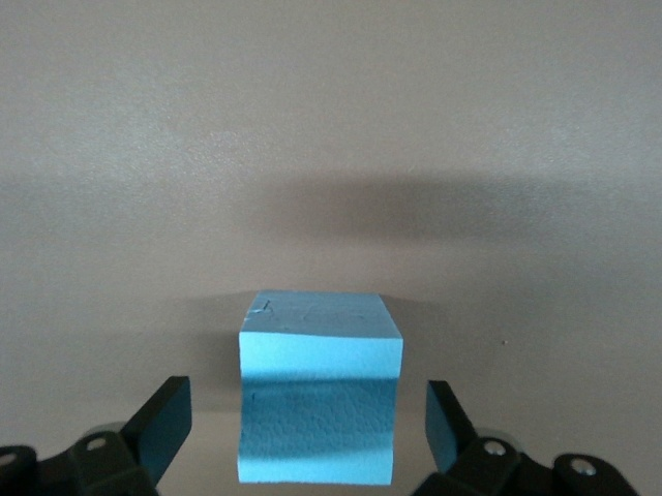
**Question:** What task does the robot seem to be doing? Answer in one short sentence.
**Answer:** It seems to be lining up its gripper to pick up a blue block.

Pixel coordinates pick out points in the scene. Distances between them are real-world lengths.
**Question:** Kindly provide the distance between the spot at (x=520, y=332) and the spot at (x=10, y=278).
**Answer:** 0.256 m

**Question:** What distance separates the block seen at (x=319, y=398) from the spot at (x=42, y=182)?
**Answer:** 0.160 m

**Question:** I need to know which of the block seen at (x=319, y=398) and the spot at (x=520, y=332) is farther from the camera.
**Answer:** the spot at (x=520, y=332)

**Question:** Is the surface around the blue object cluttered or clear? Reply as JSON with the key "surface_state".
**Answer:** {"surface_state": "clear"}

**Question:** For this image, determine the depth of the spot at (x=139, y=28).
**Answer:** 0.176 m

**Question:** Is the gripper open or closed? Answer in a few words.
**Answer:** It is open.

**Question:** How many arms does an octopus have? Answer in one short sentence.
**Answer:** An octopus has eight arms.

